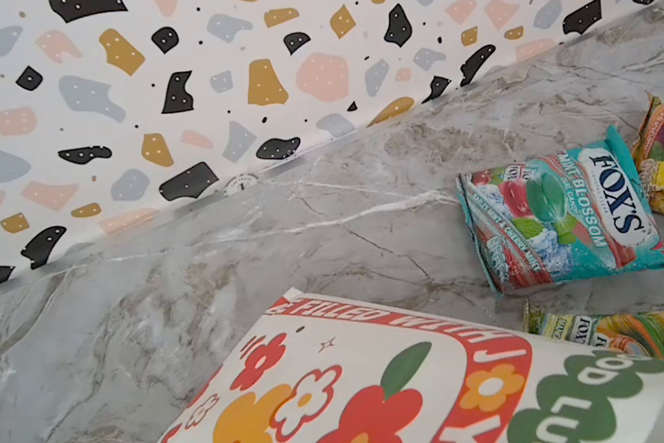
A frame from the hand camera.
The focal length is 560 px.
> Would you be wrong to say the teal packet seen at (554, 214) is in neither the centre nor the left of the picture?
no
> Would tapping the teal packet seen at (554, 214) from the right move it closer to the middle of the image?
yes
